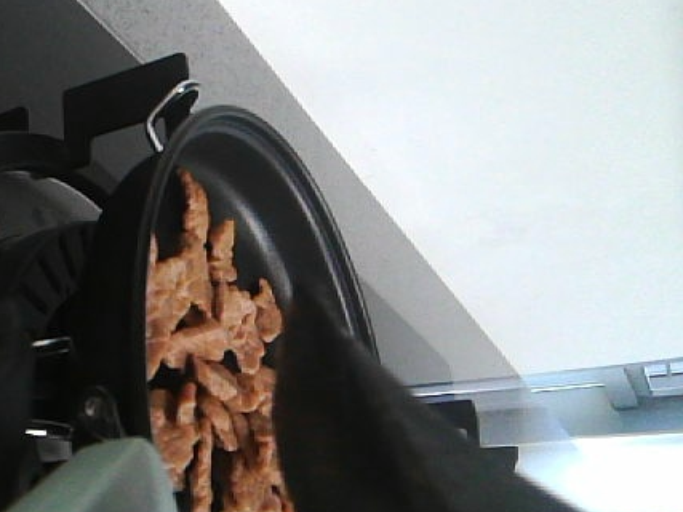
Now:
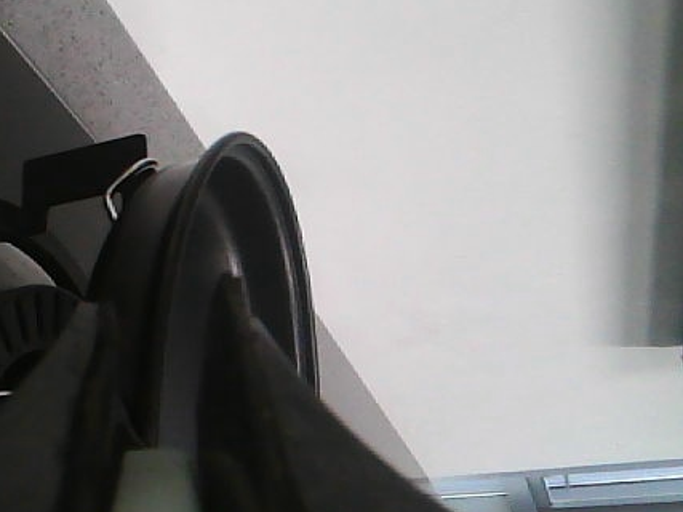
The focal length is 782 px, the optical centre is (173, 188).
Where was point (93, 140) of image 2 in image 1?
[138, 61]
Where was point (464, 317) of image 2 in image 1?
[552, 214]
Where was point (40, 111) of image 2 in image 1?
[81, 35]
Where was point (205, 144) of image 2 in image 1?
[263, 54]
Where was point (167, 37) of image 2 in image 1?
out of view
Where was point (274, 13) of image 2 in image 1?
out of view
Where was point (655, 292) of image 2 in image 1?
out of view
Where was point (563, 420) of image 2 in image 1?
[663, 311]
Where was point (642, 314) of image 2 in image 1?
out of view
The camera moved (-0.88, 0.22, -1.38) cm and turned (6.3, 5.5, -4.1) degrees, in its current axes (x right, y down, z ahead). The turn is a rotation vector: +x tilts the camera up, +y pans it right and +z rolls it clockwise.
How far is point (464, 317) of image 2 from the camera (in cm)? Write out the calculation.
Same point in image 1: (552, 214)
Lens distortion: small
Corrected for the turn = (552, 214) rotated by (-6.3, -5.5, 4.1) degrees = (461, 322)
Shift in y = 322 − 317 = 5 px, too small to triangulate
Estimated depth ≈ 73.8 cm
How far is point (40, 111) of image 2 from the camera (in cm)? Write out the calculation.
Same point in image 1: (81, 35)
Lens distortion: small
Corrected for the turn = (81, 35) rotated by (-6.3, -5.5, 4.1) degrees = (14, 112)
Shift in x = 14 − 40 = -26 px
Pixels from centre = 14 − 173 = -159 px
Depth = (focal length × move right − pixels from centre × move ahead) ÷ shift = (782 × (-0.88) − (-159) × (-1.38)) ÷ (-26) = (-688.16 − 219.42) ÷ (-26) = -907.58 ÷ (-26) = 34.9 cm
